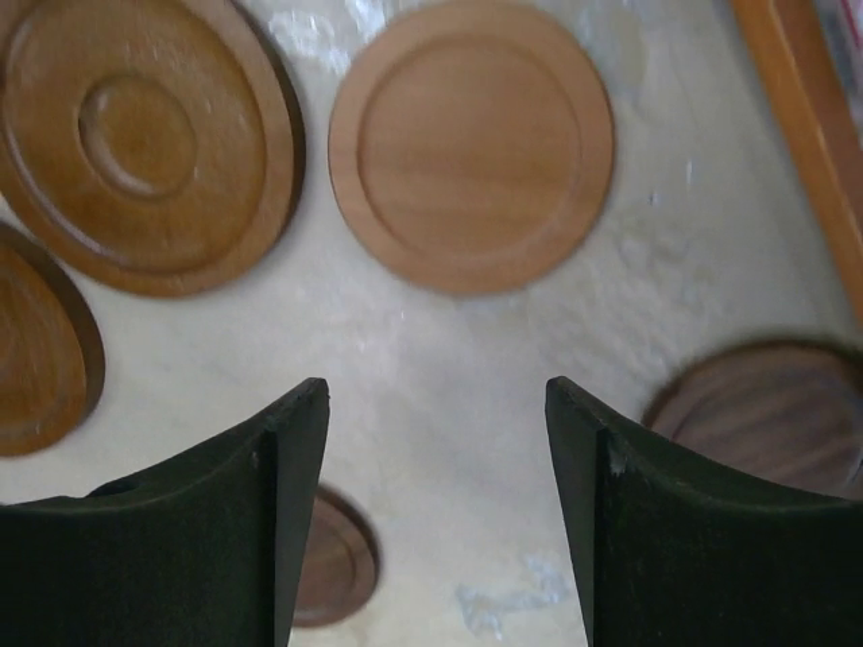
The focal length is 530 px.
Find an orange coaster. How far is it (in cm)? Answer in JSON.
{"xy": [51, 356], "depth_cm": 20.7}
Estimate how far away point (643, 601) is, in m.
0.079
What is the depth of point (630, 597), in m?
0.084
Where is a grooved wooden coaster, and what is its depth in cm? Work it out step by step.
Location: (472, 128)
Opposite edges: (331, 154), (612, 138)
Apparent size = √((612 − 331)² + (154 − 138)²) = 281 px
Actual size ≈ 8.8 cm
Distance from the camera = focal length × actual size ÷ apparent size = 530 × 8.8 ÷ 281 = 16.6 cm
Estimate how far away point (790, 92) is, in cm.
13.3
